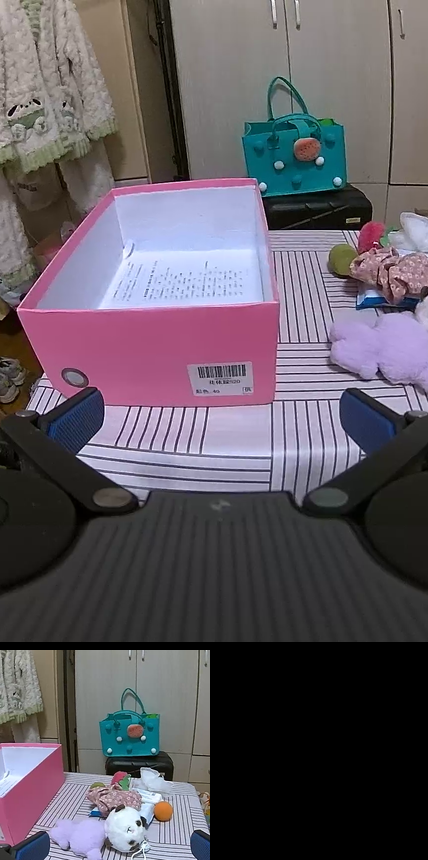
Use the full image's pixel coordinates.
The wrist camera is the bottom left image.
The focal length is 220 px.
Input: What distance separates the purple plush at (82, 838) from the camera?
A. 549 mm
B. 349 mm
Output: B
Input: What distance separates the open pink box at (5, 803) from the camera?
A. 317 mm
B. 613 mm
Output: A
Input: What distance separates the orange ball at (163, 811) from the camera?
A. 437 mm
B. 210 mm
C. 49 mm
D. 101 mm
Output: A
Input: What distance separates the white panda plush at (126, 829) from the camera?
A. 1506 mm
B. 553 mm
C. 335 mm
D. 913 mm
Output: C
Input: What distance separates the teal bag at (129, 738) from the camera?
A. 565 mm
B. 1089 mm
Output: B
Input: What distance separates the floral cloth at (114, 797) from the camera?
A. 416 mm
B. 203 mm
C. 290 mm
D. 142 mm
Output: A
